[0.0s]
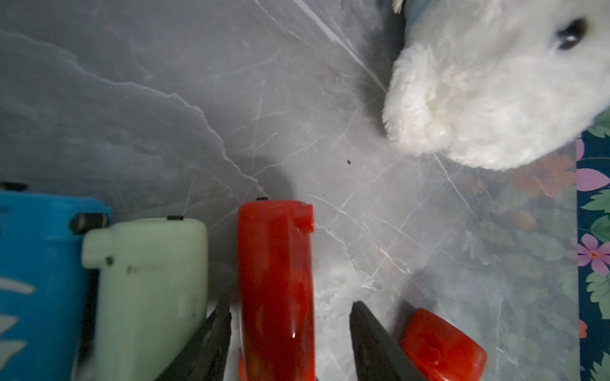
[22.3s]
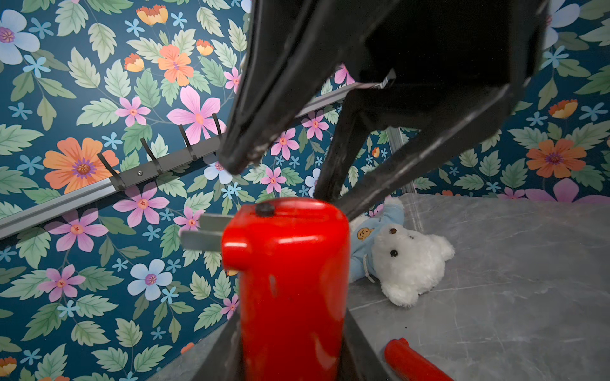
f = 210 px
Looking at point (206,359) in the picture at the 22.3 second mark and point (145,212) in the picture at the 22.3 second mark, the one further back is point (145,212) in the picture at the 22.3 second mark.
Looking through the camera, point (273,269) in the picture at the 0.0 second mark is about 8.8 cm away.
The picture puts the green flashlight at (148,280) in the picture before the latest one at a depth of 7.0 cm.
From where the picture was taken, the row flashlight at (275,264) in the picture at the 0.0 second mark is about 8.8 cm away.
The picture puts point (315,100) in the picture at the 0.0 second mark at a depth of 13.7 cm.
